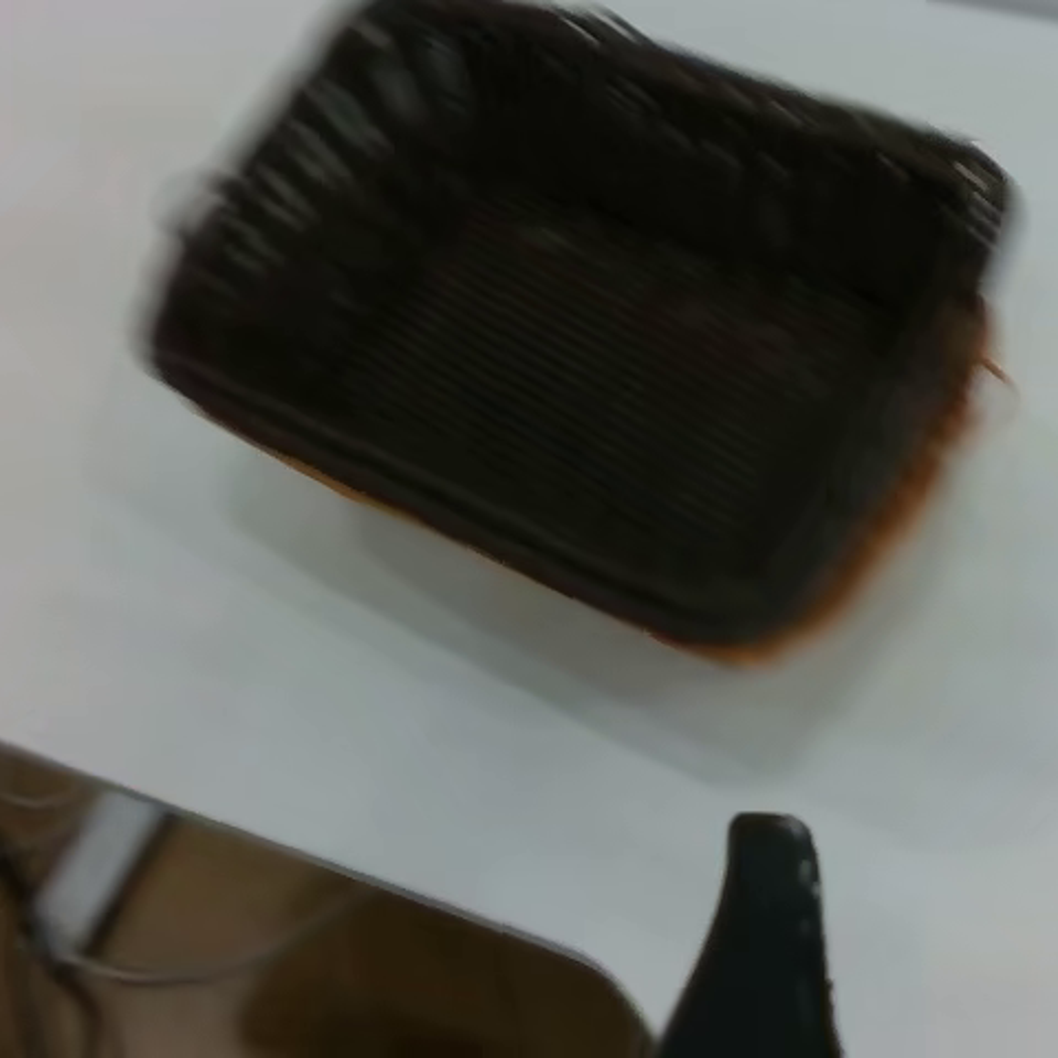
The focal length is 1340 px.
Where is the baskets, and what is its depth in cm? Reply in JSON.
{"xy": [580, 355], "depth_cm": 63.4}
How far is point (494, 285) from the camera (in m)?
0.66
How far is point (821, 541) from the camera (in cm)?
45.2
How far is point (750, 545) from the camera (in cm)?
57.3
